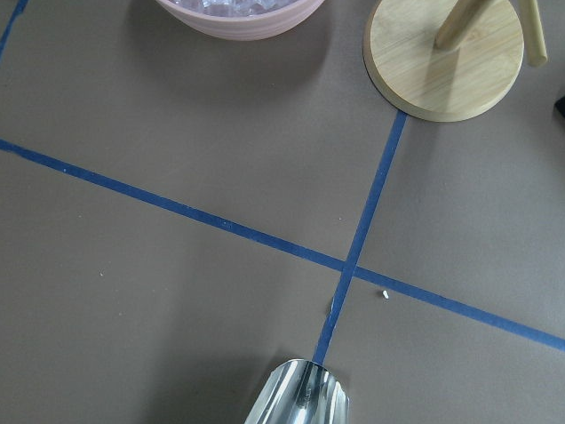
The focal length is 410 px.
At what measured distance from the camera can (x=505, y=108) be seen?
1.281 ft

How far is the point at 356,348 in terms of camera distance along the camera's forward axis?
14.59 inches

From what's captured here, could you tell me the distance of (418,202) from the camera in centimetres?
38.3

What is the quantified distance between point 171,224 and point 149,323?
93 mm

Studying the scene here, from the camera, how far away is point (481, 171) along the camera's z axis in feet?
1.262

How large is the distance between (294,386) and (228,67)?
0.995ft

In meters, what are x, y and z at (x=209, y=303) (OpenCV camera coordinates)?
(-0.067, 0.084, 0.379)

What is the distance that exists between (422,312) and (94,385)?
305 mm

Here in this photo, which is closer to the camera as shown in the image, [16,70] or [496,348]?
[496,348]

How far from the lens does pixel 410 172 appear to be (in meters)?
0.386

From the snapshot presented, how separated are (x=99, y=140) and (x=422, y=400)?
0.385 m

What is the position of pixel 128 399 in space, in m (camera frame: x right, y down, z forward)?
(-0.139, 0.170, 0.372)

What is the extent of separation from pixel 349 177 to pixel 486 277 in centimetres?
15.4

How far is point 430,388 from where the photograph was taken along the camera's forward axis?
1.197ft

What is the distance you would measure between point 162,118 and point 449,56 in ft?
0.921

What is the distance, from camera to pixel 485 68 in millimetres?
384

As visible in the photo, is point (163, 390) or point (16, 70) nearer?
point (163, 390)

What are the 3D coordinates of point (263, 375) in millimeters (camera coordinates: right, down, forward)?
(-17, 147, 370)

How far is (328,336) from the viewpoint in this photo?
1.222ft

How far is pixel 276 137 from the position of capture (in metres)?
0.394

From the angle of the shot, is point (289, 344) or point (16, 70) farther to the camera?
point (16, 70)
